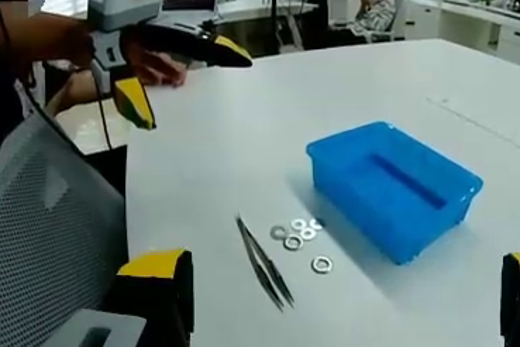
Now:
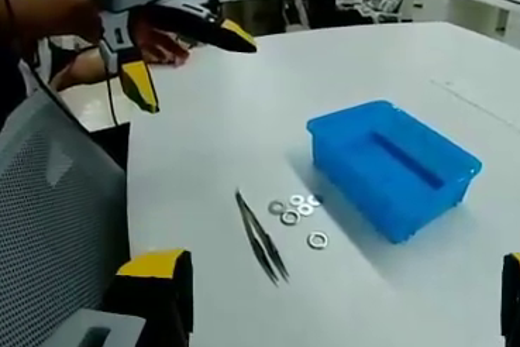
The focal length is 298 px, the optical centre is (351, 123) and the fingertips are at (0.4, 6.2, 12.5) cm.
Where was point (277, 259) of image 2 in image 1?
[281, 285]
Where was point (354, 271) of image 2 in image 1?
[358, 294]
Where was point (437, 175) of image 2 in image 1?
[439, 195]
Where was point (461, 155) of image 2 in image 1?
[462, 174]
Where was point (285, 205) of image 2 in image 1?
[287, 230]
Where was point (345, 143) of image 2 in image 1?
[346, 165]
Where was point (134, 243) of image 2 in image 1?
[133, 251]
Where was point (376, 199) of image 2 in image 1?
[379, 221]
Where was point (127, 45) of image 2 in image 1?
[120, 63]
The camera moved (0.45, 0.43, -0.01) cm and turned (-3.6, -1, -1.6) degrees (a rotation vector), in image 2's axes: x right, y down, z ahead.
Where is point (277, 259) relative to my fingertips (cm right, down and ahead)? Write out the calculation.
In image 1: (281, 285)
Lens distortion: too large to triangulate
Depth ≈ 23.8 cm
Right of the camera ≈ -6.5 cm
Down from the camera ≈ 12.1 cm
From the fingertips = (right, down, depth) − fingertips = (-6.5, 12.1, 23.8) − (0.4, 6.2, 12.5) = (-6.9, 5.9, 11.3) cm
Between the fingers? no
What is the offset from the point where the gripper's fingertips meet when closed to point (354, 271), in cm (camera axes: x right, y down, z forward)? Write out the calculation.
In image 1: (358, 294)
Lens distortion: too large to triangulate
Depth ≈ 23.6 cm
Right of the camera ≈ 0.2 cm
Down from the camera ≈ 12.9 cm
From the fingertips = (right, down, depth) − fingertips = (0.2, 12.9, 23.6) − (0.4, 6.2, 12.5) = (-0.2, 6.7, 11.1) cm
Between the fingers? no
